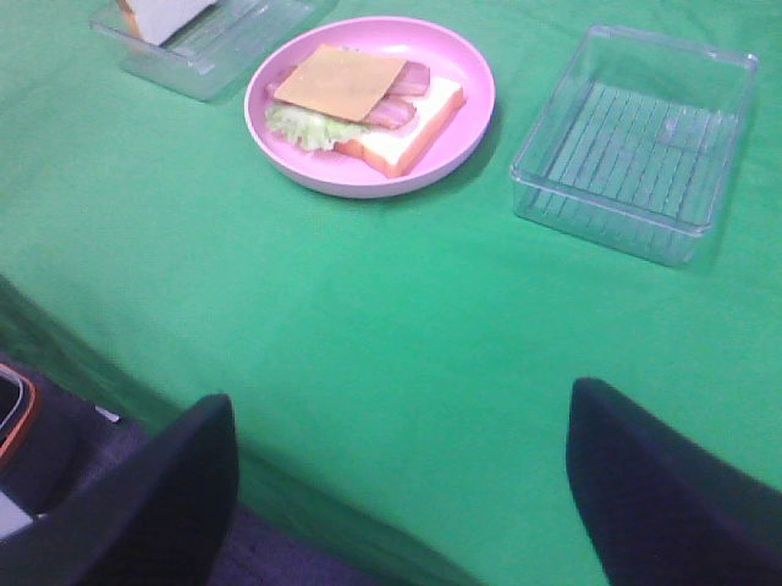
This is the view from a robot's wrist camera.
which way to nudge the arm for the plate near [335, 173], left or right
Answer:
Looks like left.
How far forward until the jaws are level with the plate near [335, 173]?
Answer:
Looks like 0.377 m.
